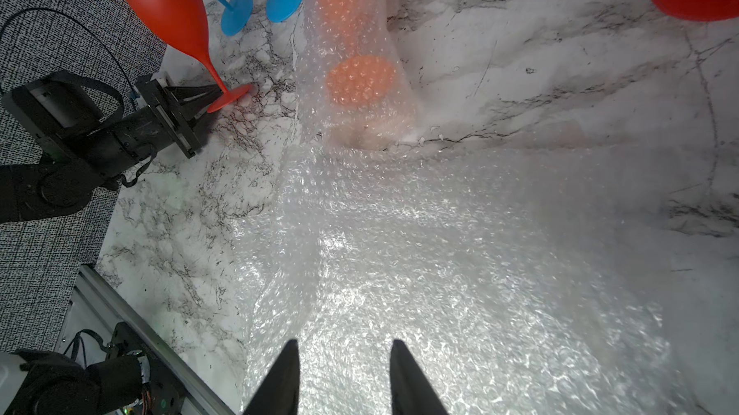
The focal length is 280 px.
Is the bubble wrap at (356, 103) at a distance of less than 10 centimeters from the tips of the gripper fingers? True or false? false
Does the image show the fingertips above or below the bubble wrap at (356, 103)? below
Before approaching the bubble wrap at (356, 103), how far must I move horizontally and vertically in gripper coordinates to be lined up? right by 0.8 centimeters; up by 5.0 centimeters
